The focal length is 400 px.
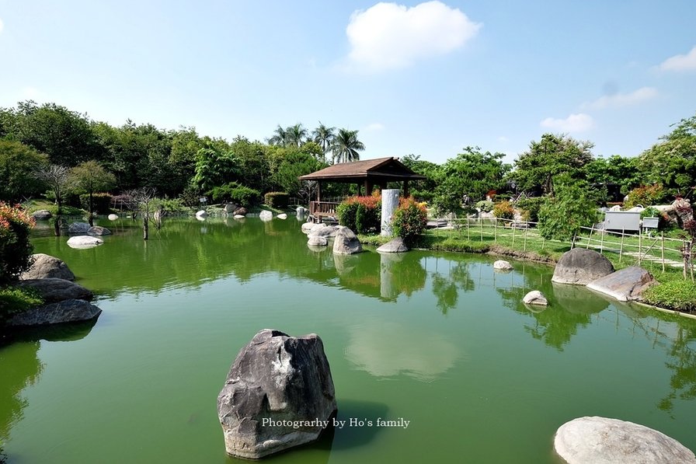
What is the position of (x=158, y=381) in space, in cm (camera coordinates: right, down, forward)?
(-268, 210, 565)

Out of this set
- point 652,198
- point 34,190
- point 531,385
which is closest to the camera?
point 531,385

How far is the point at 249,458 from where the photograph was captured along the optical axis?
13.0 feet

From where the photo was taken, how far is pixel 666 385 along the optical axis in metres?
5.67

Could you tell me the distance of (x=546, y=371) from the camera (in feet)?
19.8

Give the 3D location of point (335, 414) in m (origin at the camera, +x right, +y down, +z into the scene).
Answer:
(-0.14, 2.15, 4.71)

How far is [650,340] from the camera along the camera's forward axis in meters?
7.25

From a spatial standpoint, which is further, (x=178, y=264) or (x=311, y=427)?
(x=178, y=264)

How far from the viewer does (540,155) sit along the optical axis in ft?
81.0

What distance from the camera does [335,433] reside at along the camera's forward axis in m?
4.43

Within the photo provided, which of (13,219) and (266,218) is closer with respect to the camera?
(13,219)

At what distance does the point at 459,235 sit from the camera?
17558 millimetres

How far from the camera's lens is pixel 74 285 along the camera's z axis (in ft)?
29.6

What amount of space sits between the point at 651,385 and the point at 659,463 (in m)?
2.55

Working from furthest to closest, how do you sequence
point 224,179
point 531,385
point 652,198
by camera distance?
point 224,179 → point 652,198 → point 531,385

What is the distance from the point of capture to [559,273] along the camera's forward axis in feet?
37.4

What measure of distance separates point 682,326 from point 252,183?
37.6 m

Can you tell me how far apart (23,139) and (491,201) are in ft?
118

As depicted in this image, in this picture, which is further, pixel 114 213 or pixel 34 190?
pixel 114 213

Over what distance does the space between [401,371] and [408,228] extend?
11.1 meters

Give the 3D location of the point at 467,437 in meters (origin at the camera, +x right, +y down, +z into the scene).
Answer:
(1.31, 2.27, 4.40)

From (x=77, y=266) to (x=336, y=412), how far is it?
11748mm

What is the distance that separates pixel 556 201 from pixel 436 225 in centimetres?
693
